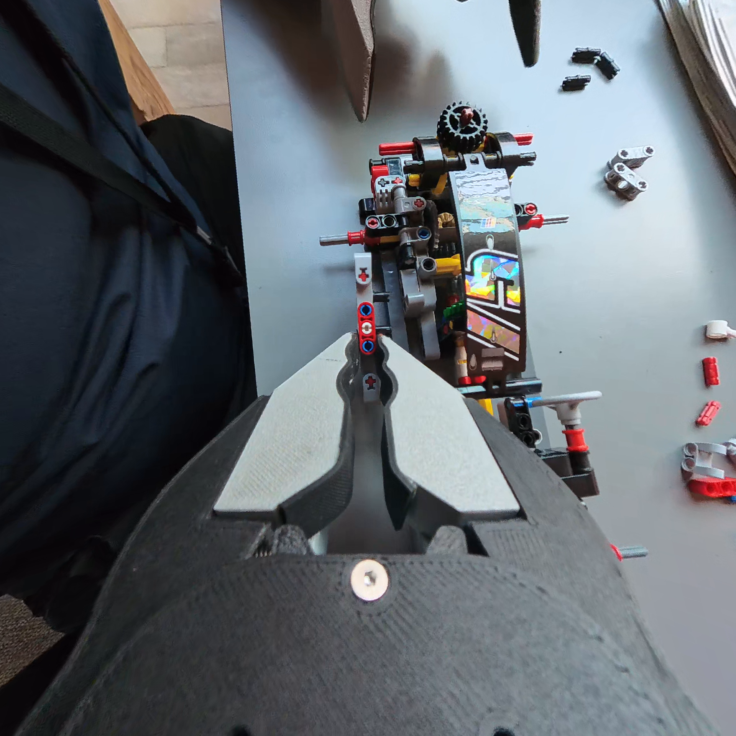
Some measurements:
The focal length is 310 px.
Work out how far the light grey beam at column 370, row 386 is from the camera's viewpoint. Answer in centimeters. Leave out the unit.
14
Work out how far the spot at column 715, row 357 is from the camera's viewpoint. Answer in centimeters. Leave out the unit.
17
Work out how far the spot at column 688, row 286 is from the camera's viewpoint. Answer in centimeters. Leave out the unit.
18
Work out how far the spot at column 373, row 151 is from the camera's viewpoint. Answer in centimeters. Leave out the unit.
19
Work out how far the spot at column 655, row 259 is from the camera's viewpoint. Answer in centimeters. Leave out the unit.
18
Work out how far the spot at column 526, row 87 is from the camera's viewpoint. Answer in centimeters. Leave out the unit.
20
